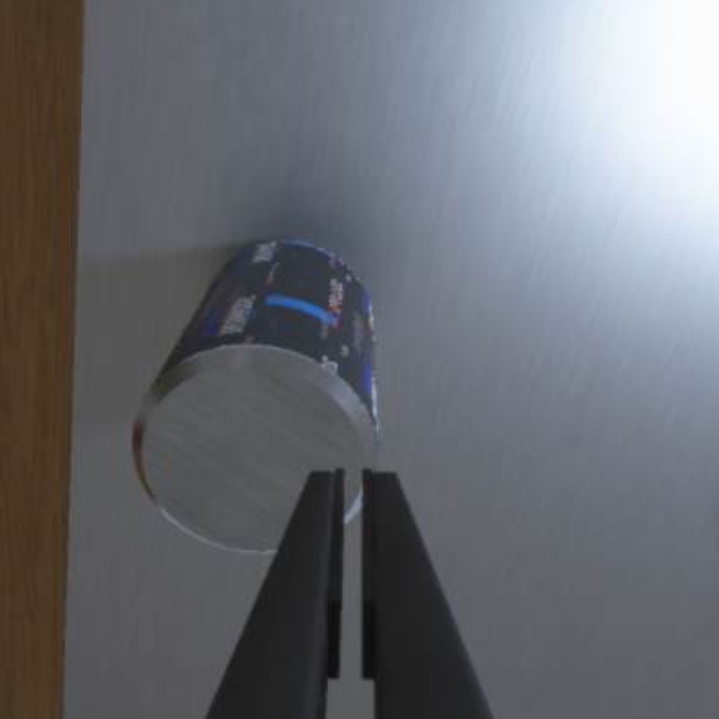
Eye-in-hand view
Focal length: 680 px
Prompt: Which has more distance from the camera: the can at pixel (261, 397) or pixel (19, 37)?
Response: pixel (19, 37)

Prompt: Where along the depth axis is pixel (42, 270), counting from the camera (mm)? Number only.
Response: 966

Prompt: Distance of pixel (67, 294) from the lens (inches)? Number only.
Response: 38.7

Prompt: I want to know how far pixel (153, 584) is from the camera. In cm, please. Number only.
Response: 37.1

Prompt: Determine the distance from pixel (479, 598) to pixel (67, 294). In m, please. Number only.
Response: 0.812

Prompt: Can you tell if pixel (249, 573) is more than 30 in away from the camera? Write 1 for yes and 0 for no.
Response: 0

